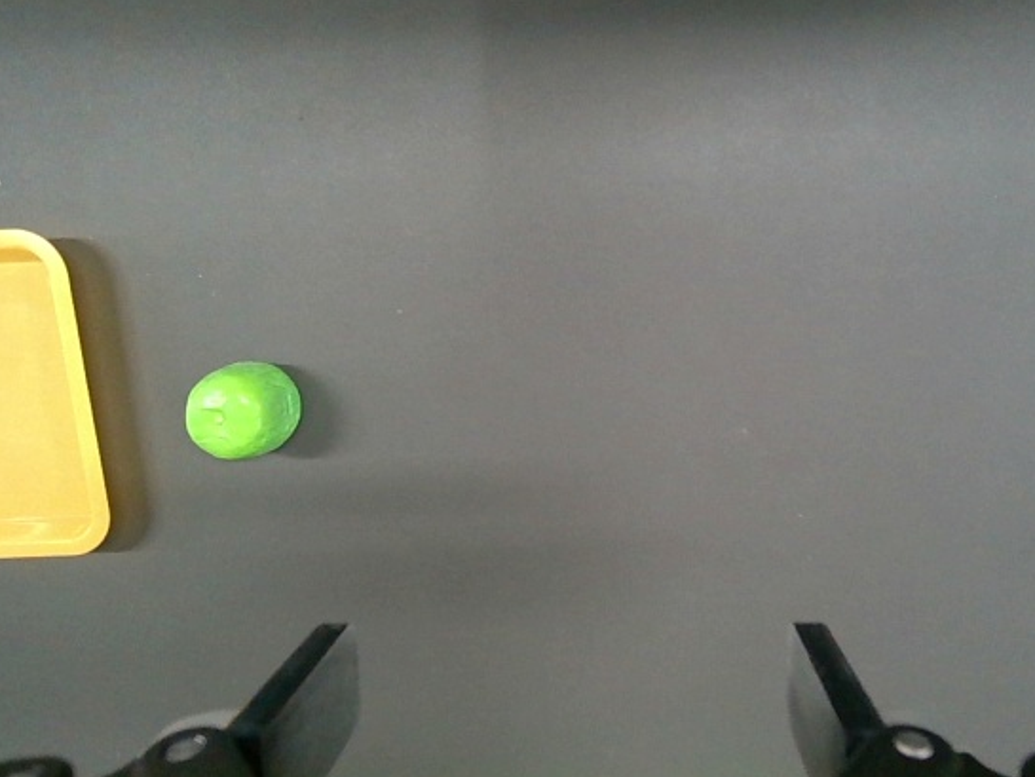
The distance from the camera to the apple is 21.2 inches.
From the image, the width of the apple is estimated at 3.4 inches.
